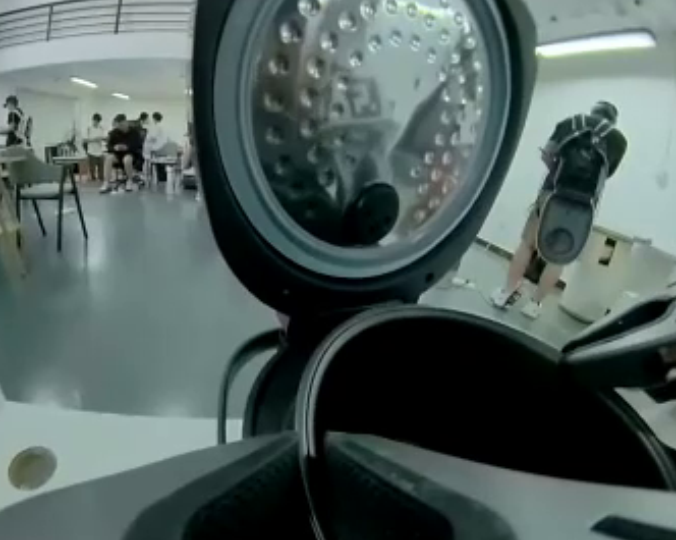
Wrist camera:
pixel (389, 214) depth value (m): 0.22
Euclidean distance pixel (106, 200) to pixel (369, 51) (m): 4.28
far object pixel (178, 111) vs pixel (102, 278): pixel (178, 111)
